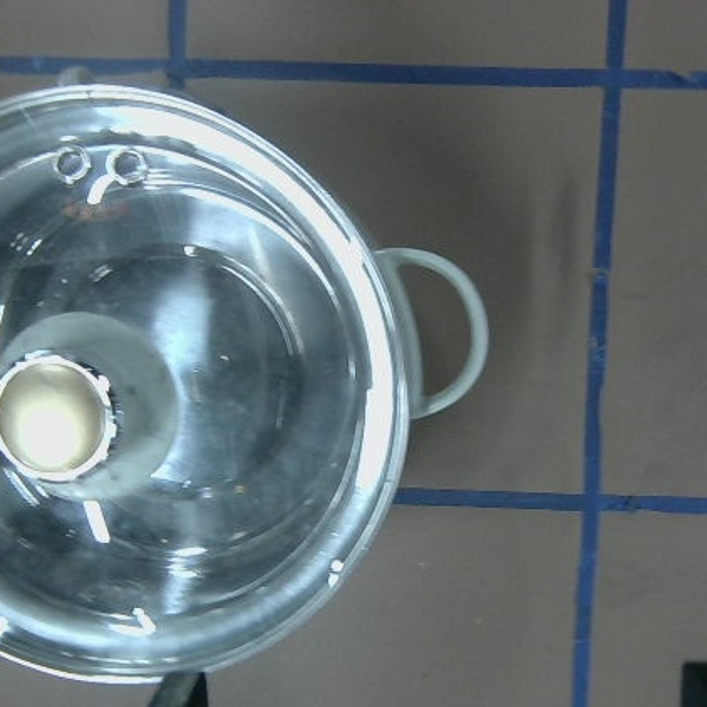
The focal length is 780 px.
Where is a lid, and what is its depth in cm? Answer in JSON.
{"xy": [128, 401], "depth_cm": 27.5}
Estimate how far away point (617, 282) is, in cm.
43.8
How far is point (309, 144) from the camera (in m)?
0.434
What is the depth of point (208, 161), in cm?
32.7
